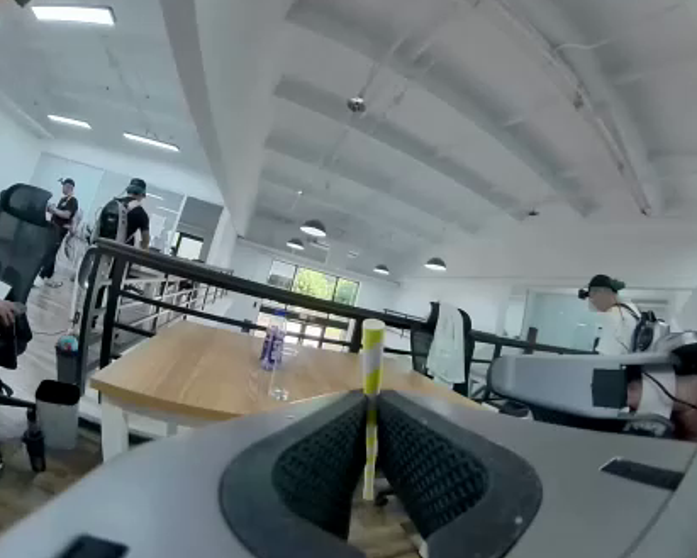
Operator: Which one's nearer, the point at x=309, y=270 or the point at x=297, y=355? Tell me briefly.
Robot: The point at x=297, y=355 sits closer.
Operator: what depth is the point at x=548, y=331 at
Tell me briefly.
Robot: Close to 4.74 m.
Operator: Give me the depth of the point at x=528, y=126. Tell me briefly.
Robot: Roughly 2.68 m.
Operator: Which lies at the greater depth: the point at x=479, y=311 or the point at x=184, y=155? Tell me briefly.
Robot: The point at x=479, y=311, I'd say.
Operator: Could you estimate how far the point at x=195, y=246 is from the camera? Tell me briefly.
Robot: Around 5.05 m.
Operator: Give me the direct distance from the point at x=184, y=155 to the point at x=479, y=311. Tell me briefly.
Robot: Close to 7.47 m.
